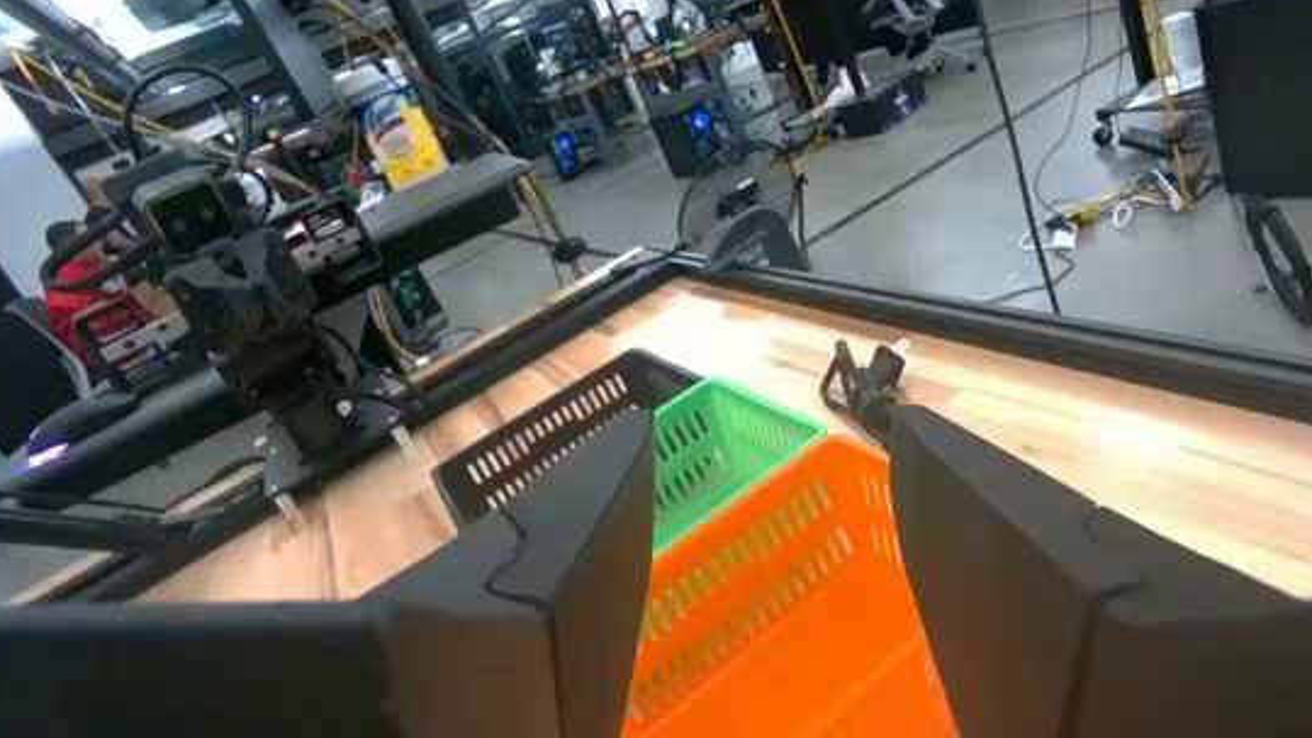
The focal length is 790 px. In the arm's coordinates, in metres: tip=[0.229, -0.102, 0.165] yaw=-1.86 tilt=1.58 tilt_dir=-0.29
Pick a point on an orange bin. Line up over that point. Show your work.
Orange bin: pixel (785, 653)
Where the gripper would land: below the image
Offset right in the image ≈ -0.047 m
Offset up in the image ≈ 0.152 m
Image right, in the arm's axes = (cos(yaw), sin(yaw)) = (cos(-1.86), sin(-1.86)) = (-0.285, -0.958)
Image up, in the arm's axes = (-sin(yaw), cos(yaw)) = (0.958, -0.285)
Move = offset right × image right + offset up × image up = -0.047 × (-0.285, -0.958) + 0.152 × (0.958, -0.285) = (0.159, 0.002) m
Goal = tip + move = (0.229, -0.102) + (0.159, 0.002) = (0.388, -0.100) m
Length of the move = √(0.159² + 0.002²) = 0.159 m
Lined up to begin with (within 0.02 m)? 0.159 ≥ 0.02, so no
